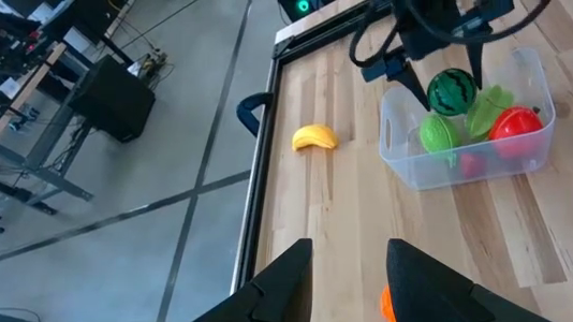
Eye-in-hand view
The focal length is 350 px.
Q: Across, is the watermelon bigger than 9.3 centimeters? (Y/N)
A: N
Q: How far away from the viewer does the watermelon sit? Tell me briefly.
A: It's 43.2 centimeters away.
